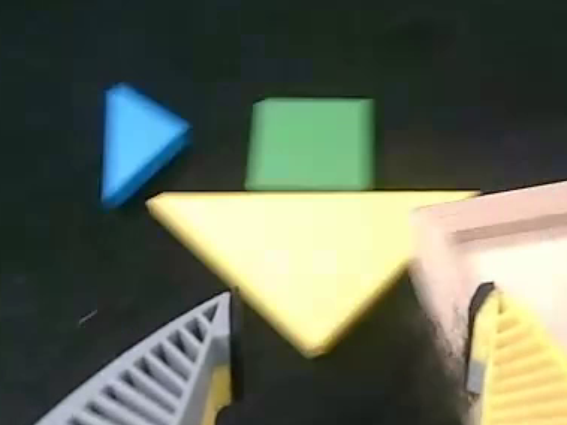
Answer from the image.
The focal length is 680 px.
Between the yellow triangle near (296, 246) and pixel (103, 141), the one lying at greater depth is pixel (103, 141).
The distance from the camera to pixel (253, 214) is 195 mm.
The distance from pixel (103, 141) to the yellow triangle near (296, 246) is 78 mm.
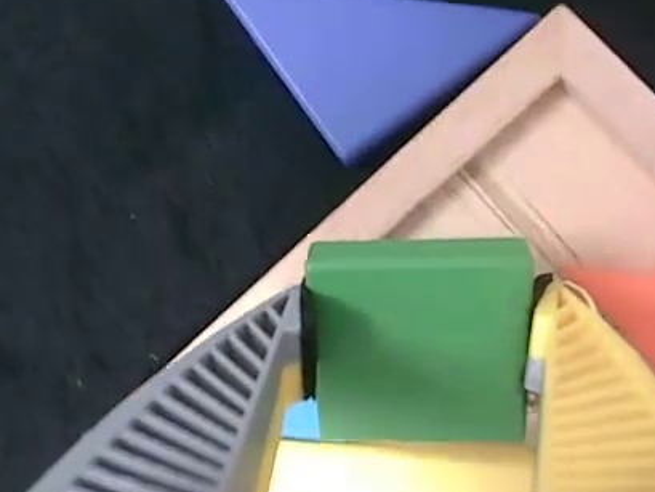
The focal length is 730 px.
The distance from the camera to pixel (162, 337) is 155 mm.
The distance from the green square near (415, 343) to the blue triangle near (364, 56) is 56 mm.
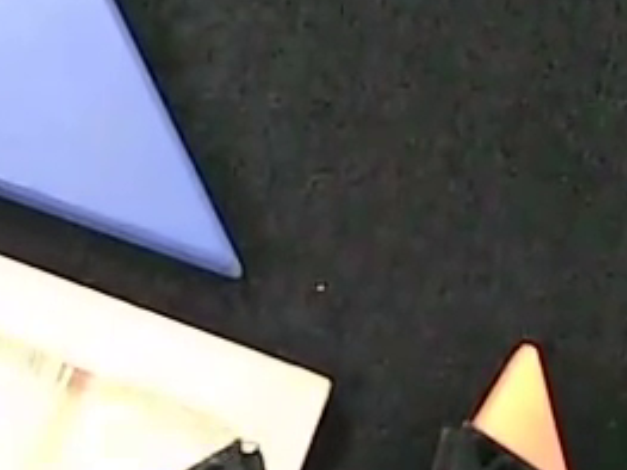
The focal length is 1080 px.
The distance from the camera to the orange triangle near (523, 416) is 144 mm.
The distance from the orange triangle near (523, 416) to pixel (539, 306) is 19 mm.
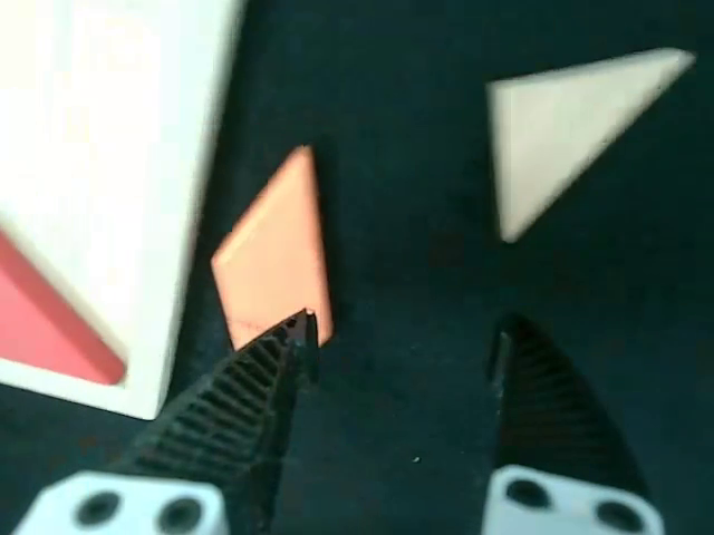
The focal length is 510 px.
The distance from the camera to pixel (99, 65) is 105 mm.
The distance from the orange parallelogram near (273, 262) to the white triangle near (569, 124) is 70 mm.
